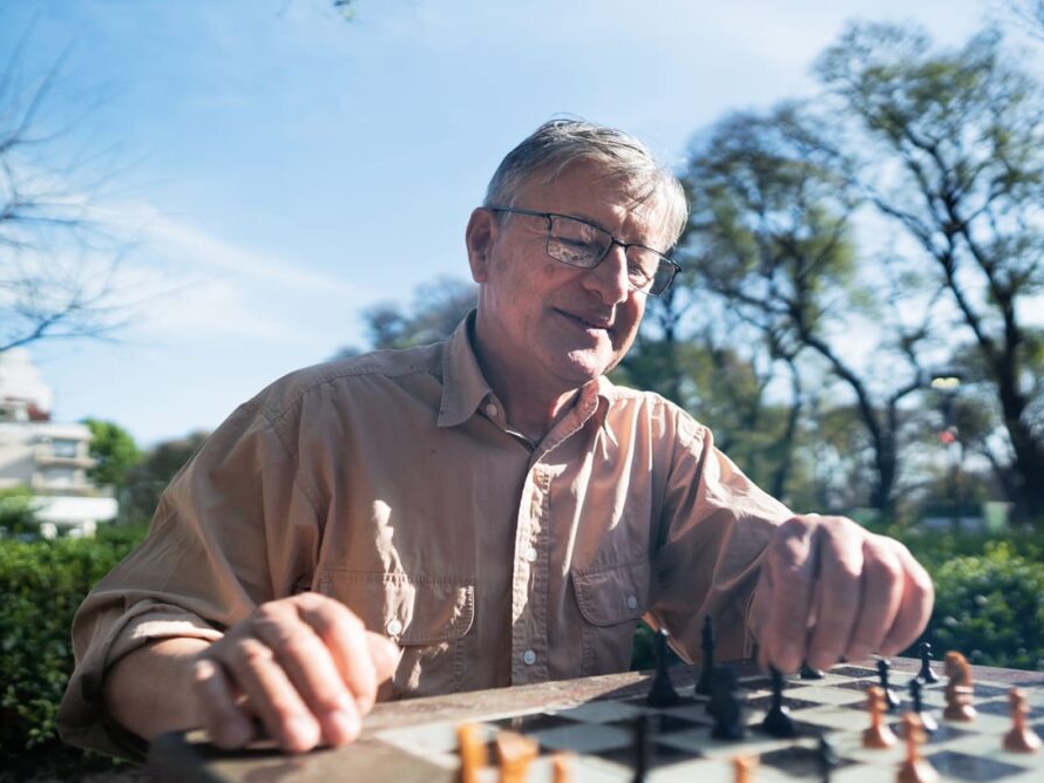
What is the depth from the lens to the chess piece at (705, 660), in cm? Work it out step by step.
Edges: (710, 616), (703, 696)
Real span across the line of sight ~ 5.1 cm
Span in the image = sqrt((710 - 703)**2 + (696 - 616)**2) = 80 px
Focal length ~ 980 px
Depth = focal length * real span / span in the image = 980 * 5.1 / 80 = 62.5 cm
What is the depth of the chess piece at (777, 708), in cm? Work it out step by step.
Edges: (770, 665), (786, 738)
Real span across the line of sight ~ 4.0 cm
Span in the image = sqrt((786 - 770)**2 + (738 - 665)**2) = 75 px
Depth = focal length * real span / span in the image = 980 * 4.0 / 75 = 52.3 cm
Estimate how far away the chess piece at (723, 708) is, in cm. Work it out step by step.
Edges: (718, 667), (730, 741)
Real span across the line of sight ~ 4.0 cm
Span in the image = sqrt((730 - 718)**2 + (741 - 667)**2) = 75 px
Depth = focal length * real span / span in the image = 980 * 4.0 / 75 = 52.3 cm
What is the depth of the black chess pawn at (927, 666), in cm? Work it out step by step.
Edges: (921, 642), (931, 684)
Real span across the line of sight ~ 3.0 cm
Span in the image = sqrt((931 - 921)**2 + (684 - 642)**2) = 43 px
Depth = focal length * real span / span in the image = 980 * 3.0 / 43 = 68.4 cm
